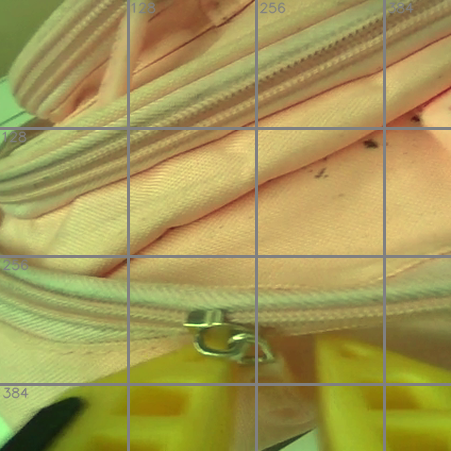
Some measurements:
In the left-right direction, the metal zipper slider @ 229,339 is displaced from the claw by 0.9 centimeters left.
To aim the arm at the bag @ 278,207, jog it 0.0 centimeters right and 2.8 centimeters up.
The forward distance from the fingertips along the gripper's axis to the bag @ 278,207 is 1.7 centimeters.
